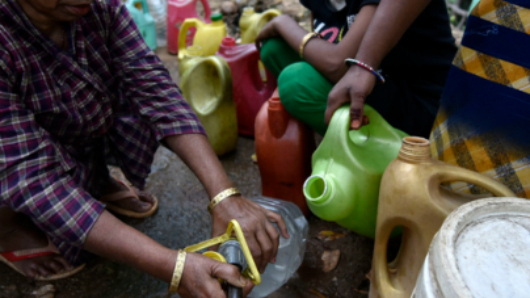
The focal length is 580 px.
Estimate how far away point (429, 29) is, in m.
1.259
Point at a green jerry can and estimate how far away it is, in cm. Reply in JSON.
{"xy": [352, 170], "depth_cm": 102.6}
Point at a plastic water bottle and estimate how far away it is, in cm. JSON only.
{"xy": [285, 247], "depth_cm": 109.7}
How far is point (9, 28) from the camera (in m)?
0.999
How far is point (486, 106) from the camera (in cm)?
95.6
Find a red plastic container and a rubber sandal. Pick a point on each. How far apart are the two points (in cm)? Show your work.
Red plastic container: pixel (282, 152), depth ≈ 121.8 cm
Rubber sandal: pixel (22, 256), depth ≈ 116.2 cm
Offset across the image ≈ 56.4 cm
Depth offset = 121.8 - 116.2 = 5.6 cm
Total distance = sqrt(offset across the image^2 + depth offset^2) = sqrt(56.4^2 + 5.6^2) = 56.7 cm
